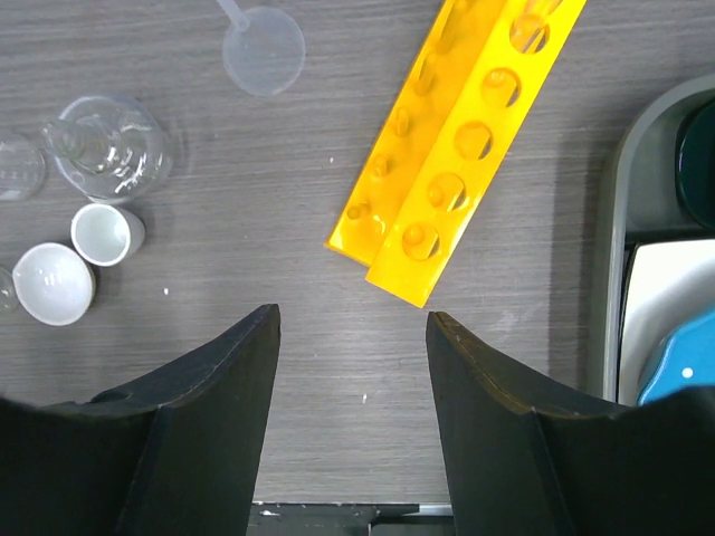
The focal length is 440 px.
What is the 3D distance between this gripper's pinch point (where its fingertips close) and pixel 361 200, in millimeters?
191

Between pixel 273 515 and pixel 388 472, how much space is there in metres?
0.109

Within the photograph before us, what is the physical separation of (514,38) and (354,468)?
1.101 feet

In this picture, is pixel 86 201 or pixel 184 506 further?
pixel 86 201

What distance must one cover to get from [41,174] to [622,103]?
455mm

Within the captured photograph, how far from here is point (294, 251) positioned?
1.144 ft

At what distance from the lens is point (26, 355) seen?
37.3cm

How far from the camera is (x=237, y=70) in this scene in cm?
33.3

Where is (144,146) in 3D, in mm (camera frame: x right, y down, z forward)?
(-148, -84, 301)

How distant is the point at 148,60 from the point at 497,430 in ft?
1.222

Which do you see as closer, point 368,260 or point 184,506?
point 184,506

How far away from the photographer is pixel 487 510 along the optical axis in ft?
0.263

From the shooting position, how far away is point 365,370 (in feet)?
1.176

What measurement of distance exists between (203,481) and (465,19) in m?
0.320

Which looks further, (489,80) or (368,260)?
(368,260)

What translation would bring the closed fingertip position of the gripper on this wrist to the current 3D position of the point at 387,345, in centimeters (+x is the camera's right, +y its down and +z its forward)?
(2.5, 4.5, 20.5)

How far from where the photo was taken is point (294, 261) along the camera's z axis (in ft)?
1.148

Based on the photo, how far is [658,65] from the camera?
12.45 inches

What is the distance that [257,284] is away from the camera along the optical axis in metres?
0.354

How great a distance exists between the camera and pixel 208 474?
0.081 metres

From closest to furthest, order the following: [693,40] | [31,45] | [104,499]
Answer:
[104,499], [693,40], [31,45]

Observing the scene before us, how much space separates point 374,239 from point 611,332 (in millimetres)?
172

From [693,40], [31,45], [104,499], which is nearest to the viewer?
[104,499]

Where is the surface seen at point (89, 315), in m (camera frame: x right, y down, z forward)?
(-0.227, 0.040, 0.365)

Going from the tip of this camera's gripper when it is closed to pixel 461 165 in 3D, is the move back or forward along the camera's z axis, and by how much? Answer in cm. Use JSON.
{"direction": "forward", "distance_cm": 9.5}

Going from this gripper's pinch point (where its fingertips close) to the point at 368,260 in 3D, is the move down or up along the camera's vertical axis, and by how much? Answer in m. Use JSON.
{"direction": "up", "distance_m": 0.023}

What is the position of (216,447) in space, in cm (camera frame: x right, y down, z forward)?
(-2.8, 3.5, 8.5)
